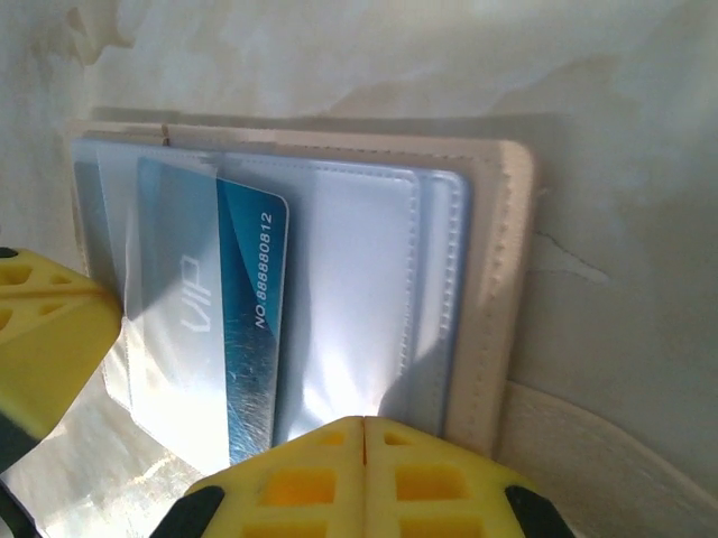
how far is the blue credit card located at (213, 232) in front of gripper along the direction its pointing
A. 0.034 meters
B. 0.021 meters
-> A
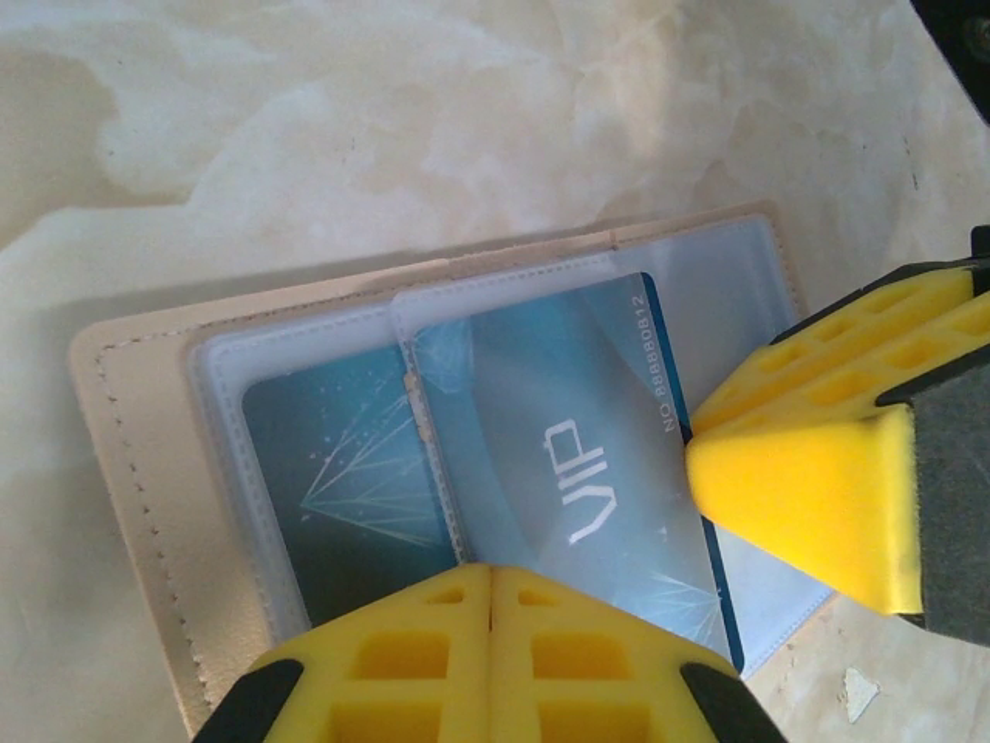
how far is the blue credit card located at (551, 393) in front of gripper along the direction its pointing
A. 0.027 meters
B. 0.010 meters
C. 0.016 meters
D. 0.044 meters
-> A
